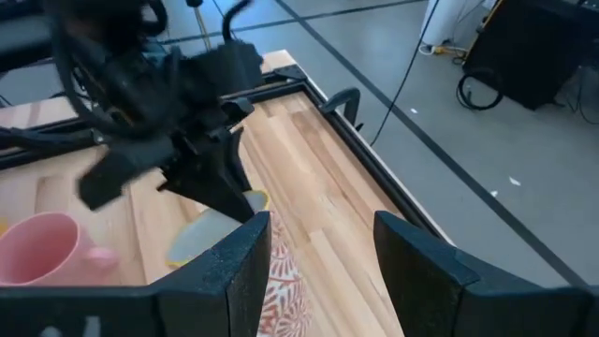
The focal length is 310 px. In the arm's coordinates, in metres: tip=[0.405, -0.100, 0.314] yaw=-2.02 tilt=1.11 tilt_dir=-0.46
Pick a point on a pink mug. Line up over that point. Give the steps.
Pink mug: pixel (51, 254)
Spot straight below the gripper: below the picture
Gap right in the picture: about -0.311 m
Gap up in the picture: about 0.115 m
Picture right, in the arm's axes = (cos(yaw), sin(yaw)) = (cos(-2.02), sin(-2.02)) = (-0.434, -0.901)
Picture up, in the arm's axes = (-sin(yaw), cos(yaw)) = (0.901, -0.434)
Move = gap right * picture right + gap up * picture up = -0.311 * (-0.434, -0.901) + 0.115 * (0.901, -0.434) = (0.239, 0.230) m
Target = tip + move = (0.405, -0.100) + (0.239, 0.230) = (0.644, 0.130) m
Distance to move = sqrt(0.239^2 + 0.230^2) = 0.332 m
Lined up to begin with (within 0.02 m)? 0.332 >= 0.02, so no
